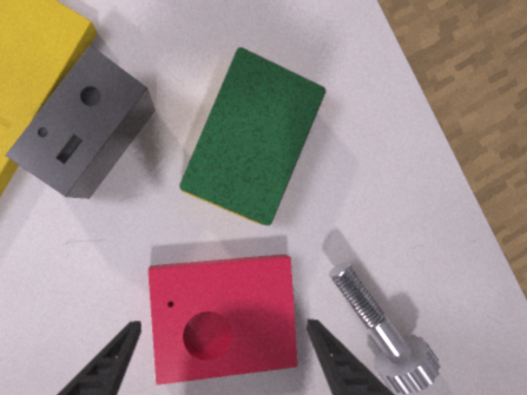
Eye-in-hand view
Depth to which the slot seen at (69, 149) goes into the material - 0.6 cm
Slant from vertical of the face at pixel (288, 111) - 90 deg
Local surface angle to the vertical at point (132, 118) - 1 deg
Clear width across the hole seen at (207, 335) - 3.2 cm
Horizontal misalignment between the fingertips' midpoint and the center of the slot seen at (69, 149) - 11.5 cm
